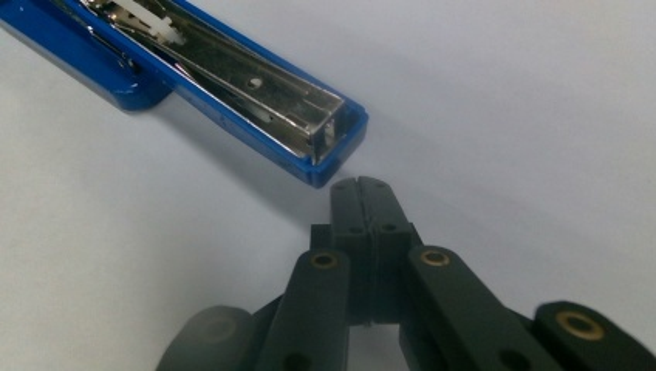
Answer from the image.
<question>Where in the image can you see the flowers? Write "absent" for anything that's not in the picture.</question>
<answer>absent</answer>
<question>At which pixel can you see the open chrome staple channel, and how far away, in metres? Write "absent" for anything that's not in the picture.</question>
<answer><263, 88>, 0.094 m</answer>
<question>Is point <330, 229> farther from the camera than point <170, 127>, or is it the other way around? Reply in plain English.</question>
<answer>It would be point <170, 127>.</answer>
